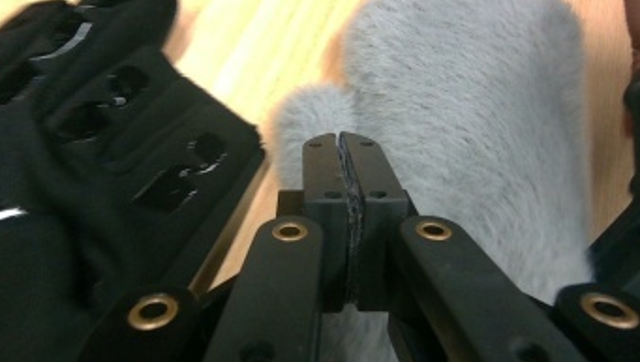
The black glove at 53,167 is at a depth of 109 mm.
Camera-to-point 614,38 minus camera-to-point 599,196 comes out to 45 mm.
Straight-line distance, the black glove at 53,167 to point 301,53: 98 mm.
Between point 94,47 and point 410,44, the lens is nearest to point 94,47.
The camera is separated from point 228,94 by 148 mm.
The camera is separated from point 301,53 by 163 mm.
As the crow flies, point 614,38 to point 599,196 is 96 mm.
